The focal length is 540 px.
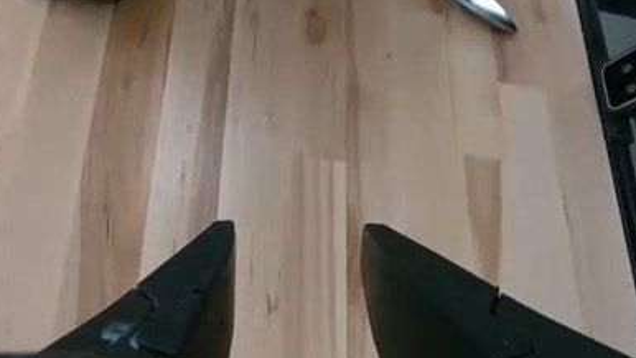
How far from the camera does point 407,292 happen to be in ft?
0.279

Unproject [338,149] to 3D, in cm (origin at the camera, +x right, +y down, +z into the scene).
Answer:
(1.4, -2.2, 39.0)

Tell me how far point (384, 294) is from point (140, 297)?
0.043 meters

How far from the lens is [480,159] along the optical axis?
0.427 metres

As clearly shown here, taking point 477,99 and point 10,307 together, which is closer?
point 10,307

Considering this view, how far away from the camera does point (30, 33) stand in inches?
13.46

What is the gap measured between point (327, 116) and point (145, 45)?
0.141 metres

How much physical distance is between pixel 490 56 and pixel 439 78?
0.192 ft

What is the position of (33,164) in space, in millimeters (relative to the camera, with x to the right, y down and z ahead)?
(-177, -9, 314)

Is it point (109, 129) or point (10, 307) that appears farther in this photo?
point (109, 129)

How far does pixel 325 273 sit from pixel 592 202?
23.4 cm

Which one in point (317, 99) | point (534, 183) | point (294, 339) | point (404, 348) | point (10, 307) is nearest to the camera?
point (404, 348)

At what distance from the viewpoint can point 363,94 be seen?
413 millimetres

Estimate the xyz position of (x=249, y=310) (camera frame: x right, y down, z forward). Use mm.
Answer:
(-43, 81, 329)

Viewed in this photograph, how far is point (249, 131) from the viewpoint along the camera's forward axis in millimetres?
371

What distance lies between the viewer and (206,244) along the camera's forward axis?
0.304 ft

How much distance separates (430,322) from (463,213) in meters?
0.339

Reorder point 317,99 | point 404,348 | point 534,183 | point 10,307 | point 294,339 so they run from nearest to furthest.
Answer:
point 404,348 < point 10,307 < point 294,339 < point 317,99 < point 534,183

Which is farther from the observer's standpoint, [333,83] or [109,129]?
[333,83]

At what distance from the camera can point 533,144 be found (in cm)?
44.9

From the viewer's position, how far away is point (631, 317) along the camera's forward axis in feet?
1.380

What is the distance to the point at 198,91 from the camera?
1.211 feet

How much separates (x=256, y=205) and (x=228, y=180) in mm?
25
